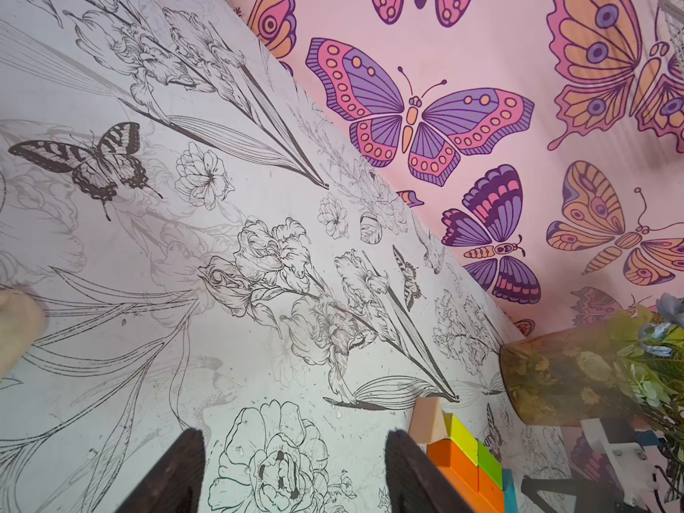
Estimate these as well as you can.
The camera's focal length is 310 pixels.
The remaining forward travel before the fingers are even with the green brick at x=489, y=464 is 18 cm.
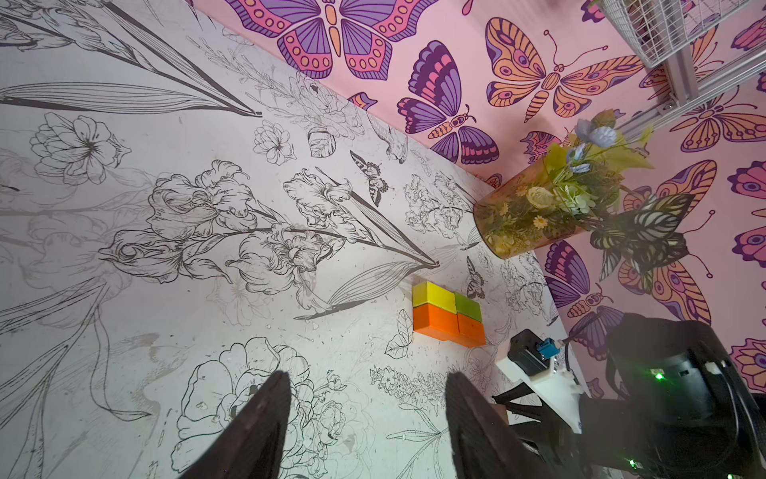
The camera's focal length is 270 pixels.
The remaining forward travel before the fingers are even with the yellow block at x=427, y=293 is 23 cm.
